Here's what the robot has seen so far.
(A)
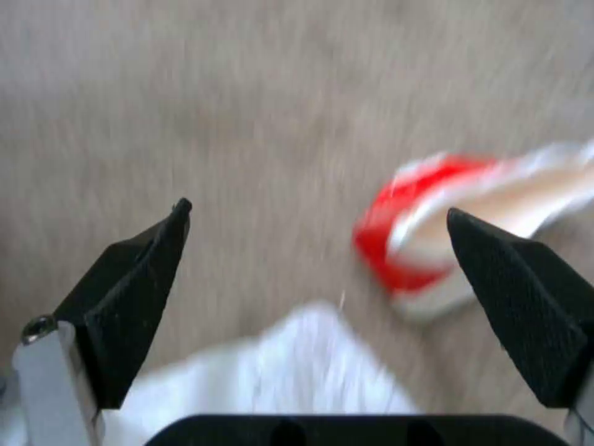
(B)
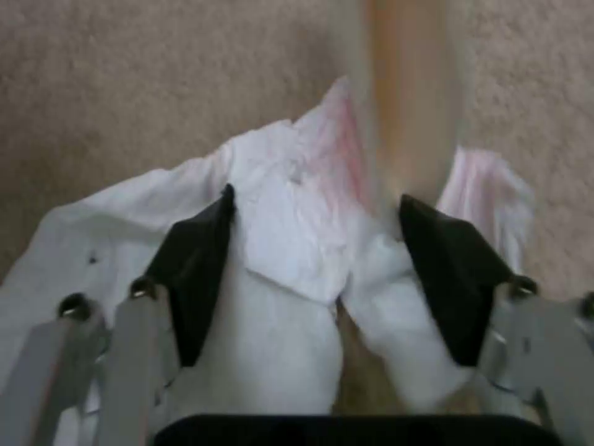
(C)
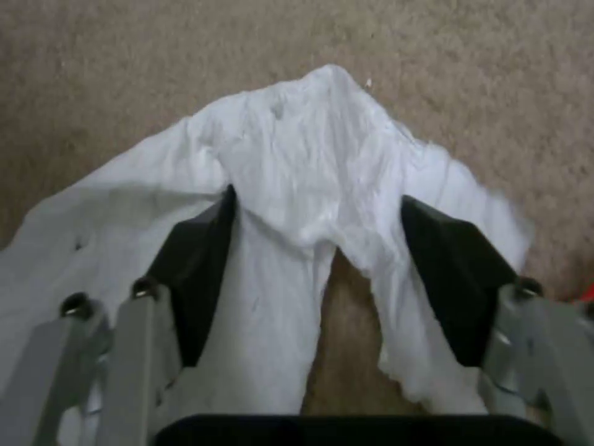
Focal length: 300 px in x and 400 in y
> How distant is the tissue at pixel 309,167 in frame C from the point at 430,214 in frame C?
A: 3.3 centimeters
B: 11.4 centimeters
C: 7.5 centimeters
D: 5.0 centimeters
D: 5.0 centimeters
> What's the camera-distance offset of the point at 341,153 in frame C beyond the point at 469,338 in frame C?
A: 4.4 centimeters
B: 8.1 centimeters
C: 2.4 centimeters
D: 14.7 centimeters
A: 4.4 centimeters
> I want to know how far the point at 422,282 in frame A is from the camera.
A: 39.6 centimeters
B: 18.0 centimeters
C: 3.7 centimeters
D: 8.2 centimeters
B: 18.0 centimeters
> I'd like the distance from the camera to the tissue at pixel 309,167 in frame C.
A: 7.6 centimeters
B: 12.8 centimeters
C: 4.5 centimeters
B: 12.8 centimeters
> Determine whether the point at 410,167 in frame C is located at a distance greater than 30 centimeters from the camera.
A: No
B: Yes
A: No
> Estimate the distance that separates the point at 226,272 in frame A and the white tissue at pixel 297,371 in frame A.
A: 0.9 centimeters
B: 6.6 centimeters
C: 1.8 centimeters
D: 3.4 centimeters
B: 6.6 centimeters
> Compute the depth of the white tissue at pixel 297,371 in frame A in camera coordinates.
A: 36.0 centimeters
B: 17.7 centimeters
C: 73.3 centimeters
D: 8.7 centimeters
B: 17.7 centimeters
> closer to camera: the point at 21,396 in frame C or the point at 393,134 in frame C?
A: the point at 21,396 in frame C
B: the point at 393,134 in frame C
A: the point at 21,396 in frame C
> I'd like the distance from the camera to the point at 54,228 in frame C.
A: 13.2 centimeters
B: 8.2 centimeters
A: 13.2 centimeters
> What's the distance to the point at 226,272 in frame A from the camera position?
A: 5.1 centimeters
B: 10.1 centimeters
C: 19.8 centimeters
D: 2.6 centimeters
C: 19.8 centimeters
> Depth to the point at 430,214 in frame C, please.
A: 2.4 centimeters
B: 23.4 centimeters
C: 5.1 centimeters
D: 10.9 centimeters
D: 10.9 centimeters
